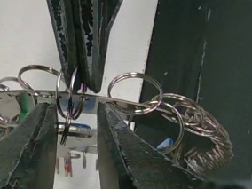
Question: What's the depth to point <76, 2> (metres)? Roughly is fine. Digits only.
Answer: 0.13

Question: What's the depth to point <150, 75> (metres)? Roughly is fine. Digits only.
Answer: 0.44

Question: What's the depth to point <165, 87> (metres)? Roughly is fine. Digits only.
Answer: 0.44

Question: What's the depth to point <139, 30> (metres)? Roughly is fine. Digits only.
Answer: 0.46

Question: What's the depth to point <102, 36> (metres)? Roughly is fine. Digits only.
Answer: 0.15

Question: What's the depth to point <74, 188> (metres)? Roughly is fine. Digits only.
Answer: 0.40

